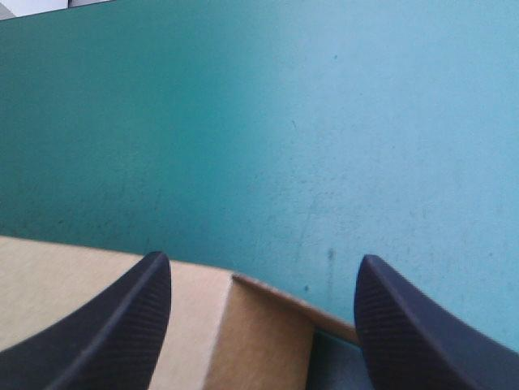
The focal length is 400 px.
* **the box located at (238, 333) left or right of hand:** Left
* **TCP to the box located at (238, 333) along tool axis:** 0.07 meters
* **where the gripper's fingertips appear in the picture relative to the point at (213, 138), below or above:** Below
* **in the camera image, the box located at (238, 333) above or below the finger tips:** Below
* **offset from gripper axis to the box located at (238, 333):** 0.01 meters to the left; 0.09 meters down
